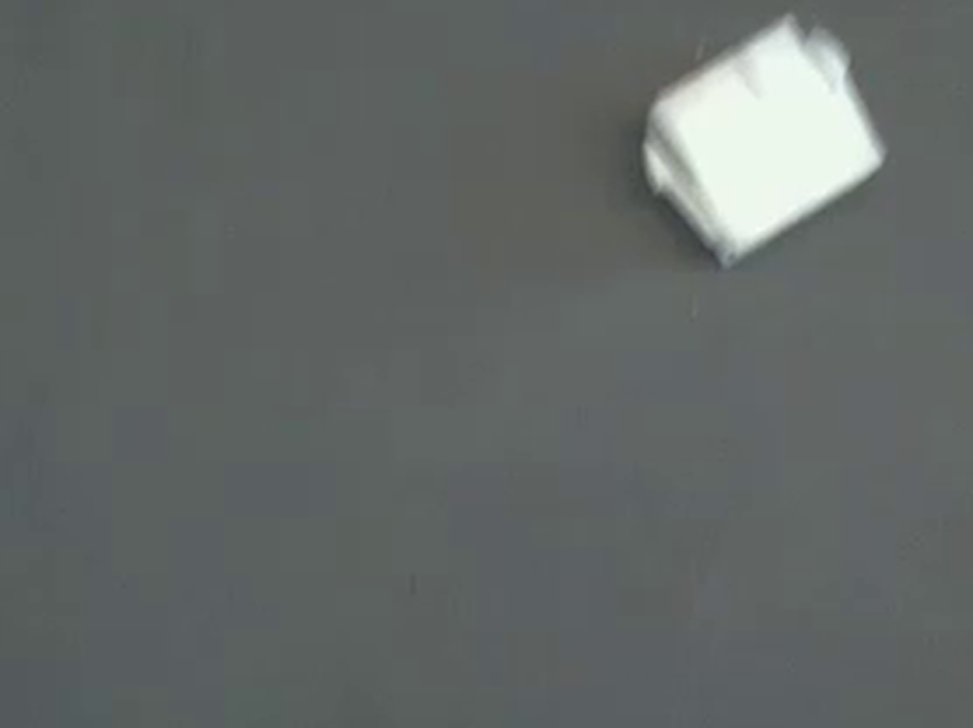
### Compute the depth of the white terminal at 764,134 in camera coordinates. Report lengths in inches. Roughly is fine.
approx. 12 inches

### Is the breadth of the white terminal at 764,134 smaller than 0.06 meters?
yes

